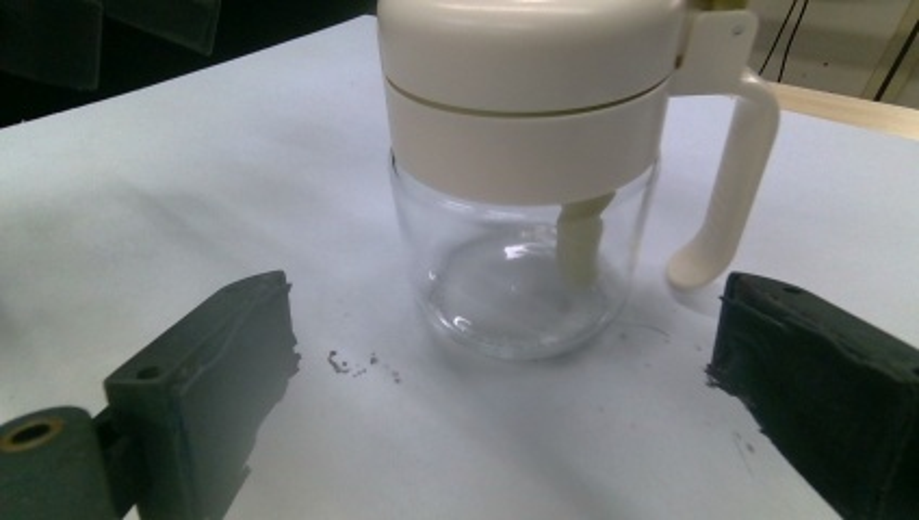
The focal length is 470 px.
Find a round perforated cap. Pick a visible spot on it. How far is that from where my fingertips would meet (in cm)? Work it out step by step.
Where the fingertips would meet: pixel (496, 287), depth ≈ 11.2 cm
Round perforated cap: pixel (508, 57), depth ≈ 9.7 cm
Forward = object depth − fingertip depth = 9.7 − 11.2 = -1.5 cm
Right of the fingertips ≈ 0.1 cm
Down from the fingertips ≈ -4.8 cm
Total distance = √(forward² + right² + down²) = √((-1.5)² + 0.1² + (-4.8)²) = 5.0 cm
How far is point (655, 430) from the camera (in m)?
0.14
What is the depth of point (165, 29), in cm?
18.8
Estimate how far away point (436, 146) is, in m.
0.12
